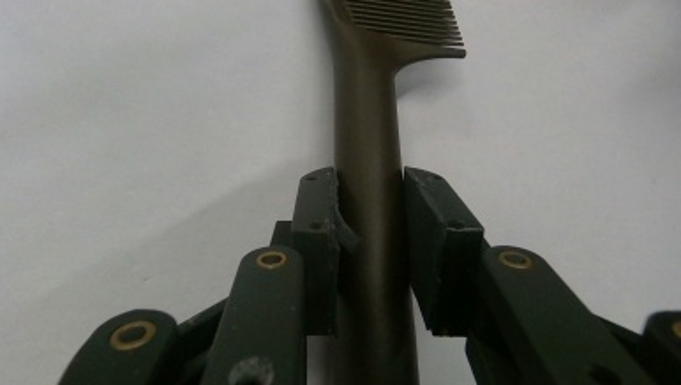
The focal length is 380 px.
Give me the range from the camera to the spot at [209, 29].
(A) 12.8 cm
(B) 6.9 cm
Answer: A
Compute the depth of the spot at [313, 166] in camera coordinates.
(A) 6.5 cm
(B) 3.6 cm
(C) 12.0 cm
(D) 1.9 cm
Answer: C
Which of the spot at [106, 364] and the spot at [662, 212] is at the greater distance from the camera?
(A) the spot at [106, 364]
(B) the spot at [662, 212]
Answer: B
Is the spot at [112, 2] less than 30 cm from the camera?
(A) No
(B) Yes
Answer: B
